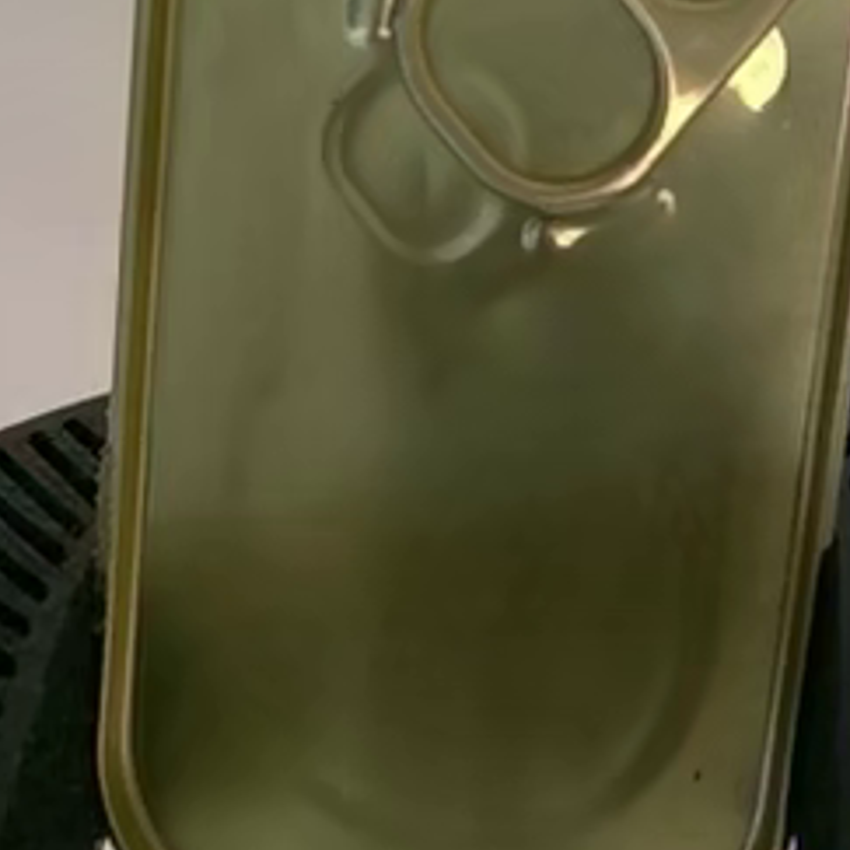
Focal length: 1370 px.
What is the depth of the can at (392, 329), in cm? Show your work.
Actual span ≈ 5.3 cm
Endpoints: (121, 299), (848, 380)
Span in pixels = √((848 - 121)² + (380 - 299)²) = 731 px
Distance from the camera = focal length · actual span / span in pixels = 1370 · 5.3 / 731 = 9.9 cm
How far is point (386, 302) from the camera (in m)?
0.098
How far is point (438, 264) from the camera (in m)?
0.097
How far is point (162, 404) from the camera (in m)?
0.098
